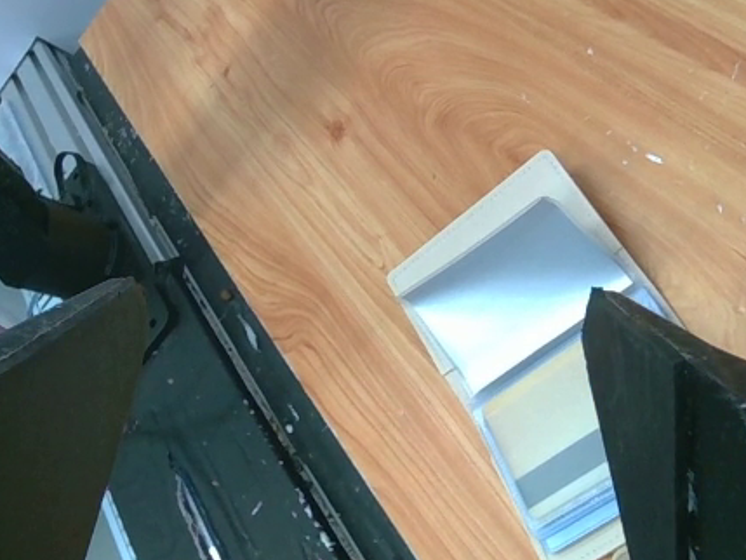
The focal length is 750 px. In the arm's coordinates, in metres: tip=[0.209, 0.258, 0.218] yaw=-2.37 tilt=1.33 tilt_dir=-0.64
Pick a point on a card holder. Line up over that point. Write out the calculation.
Card holder: at (492, 287)
Spot straight below the gripper: (654, 416)
Gap right in the image ≈ -0.056 m
Gap up in the image ≈ 0.059 m
Image right, in the arm's axes = (cos(yaw), sin(yaw)) = (cos(-2.37), sin(-2.37)) = (-0.717, -0.697)
Image up, in the arm's axes = (-sin(yaw), cos(yaw)) = (0.697, -0.717)
Move = gap right · image right + gap up · image up = -0.056 · (-0.717, -0.697) + 0.059 · (0.697, -0.717) = (0.081, -0.003) m
Goal = tip + move = (0.209, 0.258) + (0.081, -0.003) = (0.290, 0.255) m
Distance to move = √(0.081² + (-0.003)²) = 0.081 m
Lined up before the move (within 0.02 m)? 0.081 ≥ 0.02, so no
